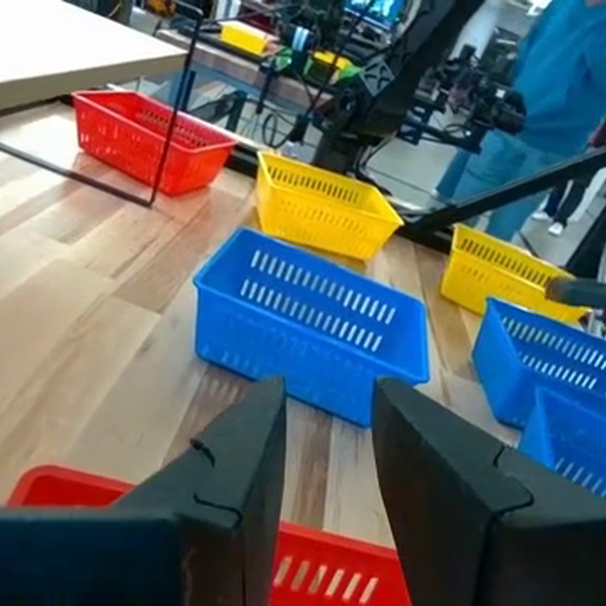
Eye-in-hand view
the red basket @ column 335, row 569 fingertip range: 5.1 inches
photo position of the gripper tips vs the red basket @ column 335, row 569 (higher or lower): higher
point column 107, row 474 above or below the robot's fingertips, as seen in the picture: below
